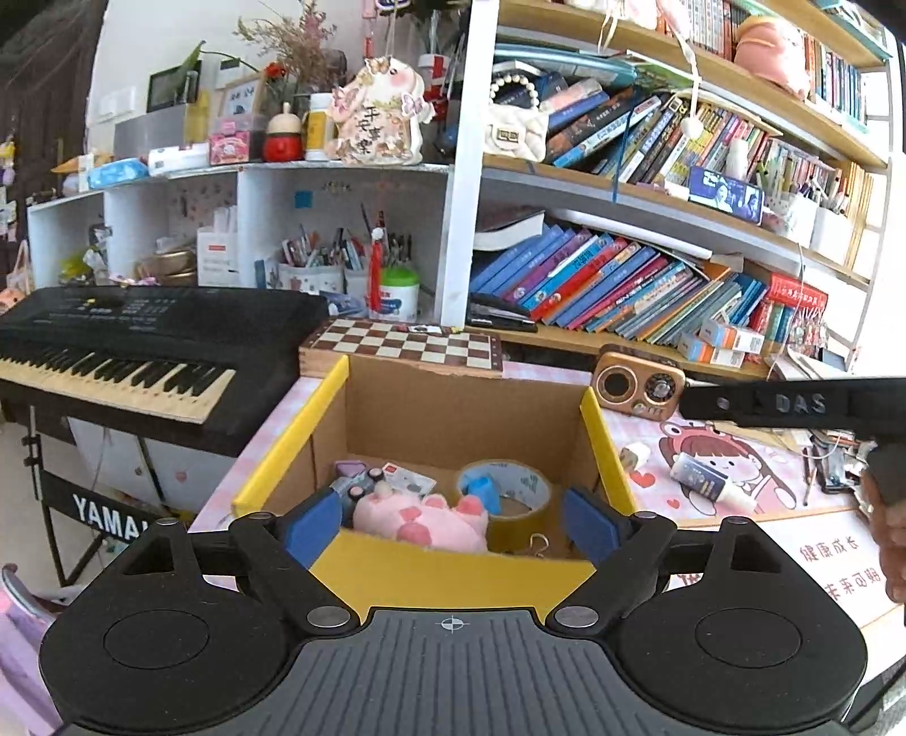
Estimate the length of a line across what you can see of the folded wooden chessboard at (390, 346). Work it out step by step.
Real size ≈ 29.1 cm
Opposite edges: (301, 347), (500, 346)
Size in the image = √((500 − 301)² + (347 − 346)²) = 199 px
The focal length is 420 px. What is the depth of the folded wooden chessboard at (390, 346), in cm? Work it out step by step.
Distance = focal length × real size ÷ size in the image = 420 × 29.1 ÷ 199 = 61.4 cm
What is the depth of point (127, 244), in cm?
73.9
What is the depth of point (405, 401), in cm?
40.2
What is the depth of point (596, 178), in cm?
57.6
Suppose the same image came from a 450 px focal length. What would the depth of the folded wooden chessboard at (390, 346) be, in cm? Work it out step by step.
Distance = focal length × real size ÷ size in the image = 450 × 29.1 ÷ 199 = 65.8 cm
